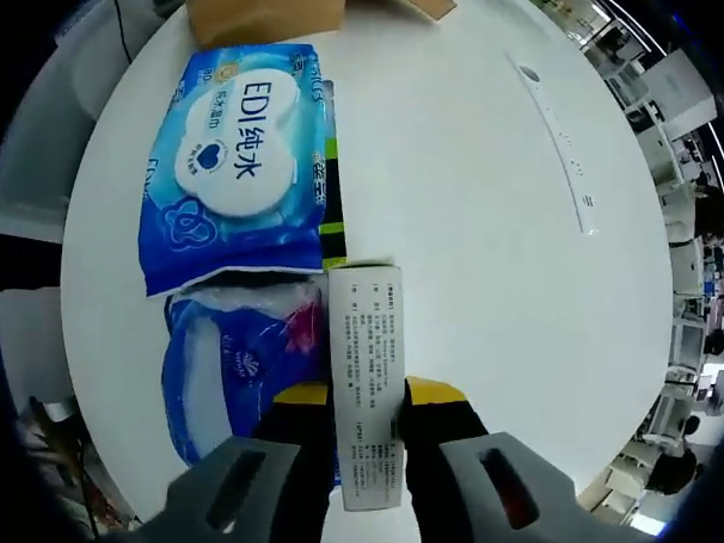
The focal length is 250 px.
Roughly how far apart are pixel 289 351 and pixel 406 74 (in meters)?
0.247

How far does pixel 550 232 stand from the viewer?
183mm

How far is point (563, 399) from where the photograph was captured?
0.553 feet

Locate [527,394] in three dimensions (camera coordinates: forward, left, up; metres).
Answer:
(0.163, -0.141, -0.107)

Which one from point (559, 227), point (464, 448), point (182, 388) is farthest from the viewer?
point (559, 227)

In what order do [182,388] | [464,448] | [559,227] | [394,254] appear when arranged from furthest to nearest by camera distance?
[559,227] → [394,254] → [182,388] → [464,448]

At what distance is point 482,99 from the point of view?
7.54 inches

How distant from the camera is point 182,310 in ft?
0.293

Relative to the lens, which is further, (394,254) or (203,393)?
(394,254)

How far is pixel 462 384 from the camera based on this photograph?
0.157 m

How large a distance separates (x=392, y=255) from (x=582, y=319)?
0.702ft

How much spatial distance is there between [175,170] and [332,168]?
0.336 ft

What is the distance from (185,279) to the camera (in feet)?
0.325

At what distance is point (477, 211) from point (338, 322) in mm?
141

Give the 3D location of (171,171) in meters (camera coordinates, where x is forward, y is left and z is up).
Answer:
(0.105, 0.110, 0.057)

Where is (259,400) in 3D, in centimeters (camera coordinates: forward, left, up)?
(9.4, 4.5, -5.7)

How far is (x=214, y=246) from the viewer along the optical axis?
0.354 feet

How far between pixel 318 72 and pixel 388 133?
0.235ft

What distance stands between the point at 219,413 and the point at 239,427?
11 mm

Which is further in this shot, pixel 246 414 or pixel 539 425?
pixel 539 425

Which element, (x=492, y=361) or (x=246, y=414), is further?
(x=492, y=361)

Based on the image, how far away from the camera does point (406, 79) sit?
18.1cm

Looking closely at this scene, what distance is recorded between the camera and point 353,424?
0.085 m
